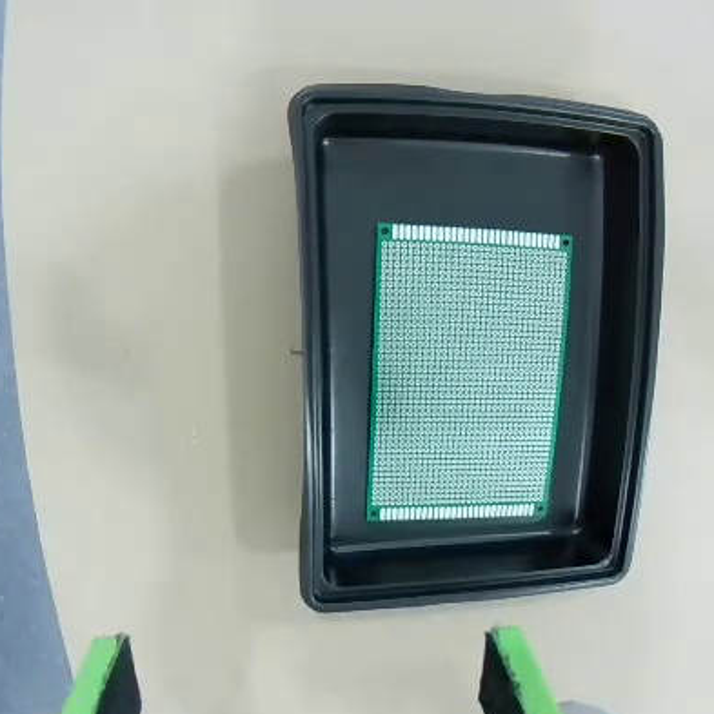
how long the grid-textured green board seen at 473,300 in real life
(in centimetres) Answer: 12
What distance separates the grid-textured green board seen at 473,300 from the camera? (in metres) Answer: 0.24
